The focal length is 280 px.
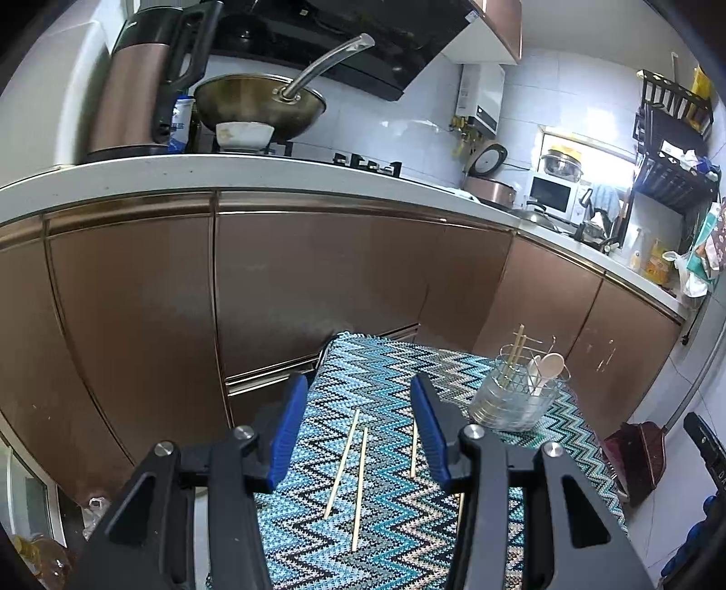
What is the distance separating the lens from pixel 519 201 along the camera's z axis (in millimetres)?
1470

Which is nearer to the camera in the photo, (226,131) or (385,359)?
(226,131)

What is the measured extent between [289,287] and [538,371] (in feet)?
1.50

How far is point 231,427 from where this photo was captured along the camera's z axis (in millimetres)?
518

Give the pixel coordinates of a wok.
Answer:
[259,102]

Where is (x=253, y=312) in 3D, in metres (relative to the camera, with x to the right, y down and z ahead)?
(-0.178, 0.011, 0.446)

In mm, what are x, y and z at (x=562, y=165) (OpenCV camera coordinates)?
(1215, -841, 1180)

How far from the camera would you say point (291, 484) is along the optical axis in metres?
0.28

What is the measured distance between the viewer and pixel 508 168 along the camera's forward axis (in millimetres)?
1468

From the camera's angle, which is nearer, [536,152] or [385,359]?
[385,359]

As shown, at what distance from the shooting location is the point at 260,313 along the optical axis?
0.46 metres

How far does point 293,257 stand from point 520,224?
103.9cm

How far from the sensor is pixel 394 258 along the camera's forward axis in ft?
2.02

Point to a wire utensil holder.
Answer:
(517, 395)

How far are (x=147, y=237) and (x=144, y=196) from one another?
0.180 feet

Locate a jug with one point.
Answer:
(136, 91)

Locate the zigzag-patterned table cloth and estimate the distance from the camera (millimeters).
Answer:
(386, 363), 543 millimeters

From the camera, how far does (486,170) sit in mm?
1483

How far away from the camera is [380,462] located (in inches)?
13.32

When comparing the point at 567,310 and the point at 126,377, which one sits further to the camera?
the point at 567,310

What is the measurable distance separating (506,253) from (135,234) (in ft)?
4.10
